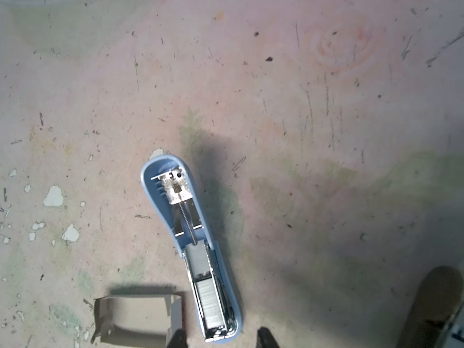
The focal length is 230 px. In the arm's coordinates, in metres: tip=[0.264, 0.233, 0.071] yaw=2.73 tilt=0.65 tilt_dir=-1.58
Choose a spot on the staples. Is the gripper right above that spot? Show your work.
Staples: pixel (210, 306)
Spot straight below the gripper: (240, 305)
Gap right in the picture ≈ -0.018 m
Gap up in the picture ≈ 0.001 m
Picture right, in the arm's axes = (cos(yaw), sin(yaw)) = (cos(2.73), sin(2.73)) = (-0.916, 0.400)
Picture up, in the arm's axes = (-sin(yaw), cos(yaw)) = (-0.400, -0.916)
Move = gap right × picture right + gap up × picture up = -0.018 × (-0.916, 0.400) + 0.001 × (-0.400, -0.916) = (0.016, -0.008) m
Goal = tip + move = (0.264, 0.233) + (0.016, -0.008) = (0.280, 0.225) m
Length of the move = √(0.016² + (-0.008)²) = 0.018 m
Lined up (within 0.02 m)? 0.018 < 0.02, so yes
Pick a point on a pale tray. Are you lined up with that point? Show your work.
Pale tray: pixel (136, 316)
Spot straight below the gripper: (240, 305)
Gap right in the picture ≈ -0.078 m
Gap up in the picture ≈ -0.013 m
Picture right, in the arm's axes = (cos(yaw), sin(yaw)) = (cos(2.73), sin(2.73)) = (-0.916, 0.400)
Picture up, in the arm's axes = (-sin(yaw), cos(yaw)) = (-0.400, -0.916)
Move = gap right × picture right + gap up × picture up = -0.078 × (-0.916, 0.400) + (-0.013) × (-0.400, -0.916) = (0.077, -0.019) m
Goal = tip + move = (0.264, 0.233) + (0.077, -0.019) = (0.341, 0.214) m
Length of the move = √(0.077² + (-0.019)²) = 0.079 m
Lined up (within 0.02 m)? 0.079 ≥ 0.02, so no
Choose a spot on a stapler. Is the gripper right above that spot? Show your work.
Stapler: pixel (193, 249)
Spot straight below the gripper: (240, 305)
Gap right in the picture ≈ -0.027 m
Gap up in the picture ≈ 0.033 m
Picture right, in the arm's axes = (cos(yaw), sin(yaw)) = (cos(2.73), sin(2.73)) = (-0.916, 0.400)
Picture up, in the arm's axes = (-sin(yaw), cos(yaw)) = (-0.400, -0.916)
Move = gap right × picture right + gap up × picture up = -0.027 × (-0.916, 0.400) + 0.033 × (-0.400, -0.916) = (0.012, -0.041) m
Goal = tip + move = (0.264, 0.233) + (0.012, -0.041) = (0.276, 0.192) m
Length of the move = √(0.012² + (-0.041)²) = 0.043 m
Lined up (within 0.02 m)? 0.043 ≥ 0.02, so no
